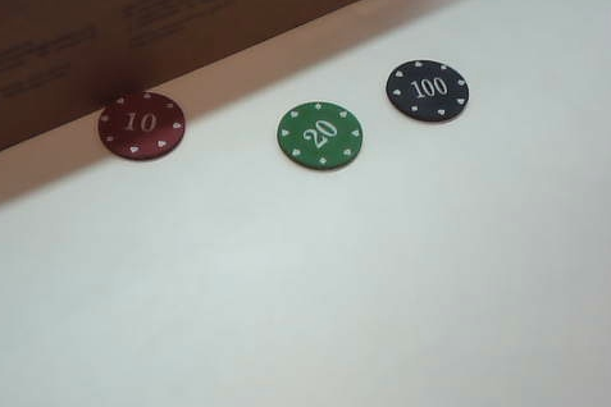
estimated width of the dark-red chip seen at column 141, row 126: 3.8 cm
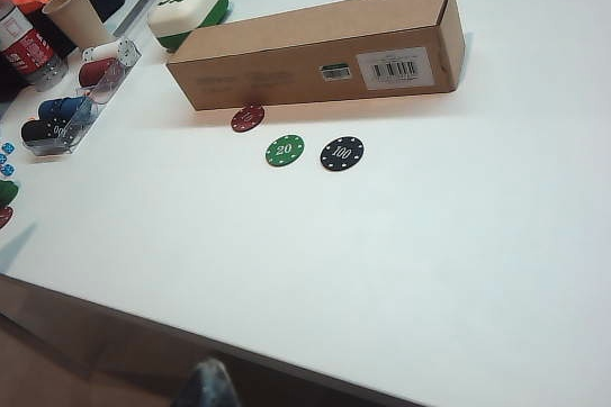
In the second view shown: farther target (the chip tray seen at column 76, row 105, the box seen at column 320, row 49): the chip tray
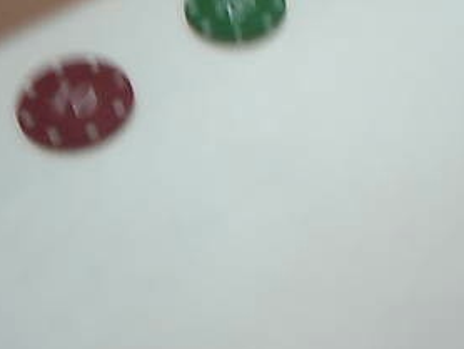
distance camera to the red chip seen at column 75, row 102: 26.0 cm
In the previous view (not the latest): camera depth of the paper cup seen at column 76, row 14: 81.3 cm
